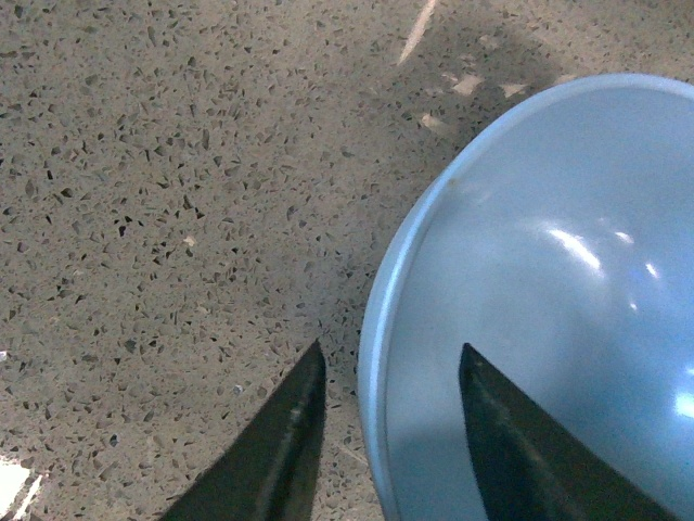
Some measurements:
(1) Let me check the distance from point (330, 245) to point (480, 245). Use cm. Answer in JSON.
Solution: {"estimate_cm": 4.6}
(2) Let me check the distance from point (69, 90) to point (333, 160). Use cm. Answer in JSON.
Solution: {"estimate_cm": 7.4}
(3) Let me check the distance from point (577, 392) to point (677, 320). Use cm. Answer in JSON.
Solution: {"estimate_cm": 3.8}
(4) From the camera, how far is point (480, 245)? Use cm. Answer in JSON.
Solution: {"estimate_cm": 13.3}
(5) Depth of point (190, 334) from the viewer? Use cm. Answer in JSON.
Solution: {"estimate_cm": 12.0}
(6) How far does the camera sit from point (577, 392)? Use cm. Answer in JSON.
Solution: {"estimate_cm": 14.2}
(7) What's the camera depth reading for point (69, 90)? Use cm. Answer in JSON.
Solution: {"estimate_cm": 11.4}
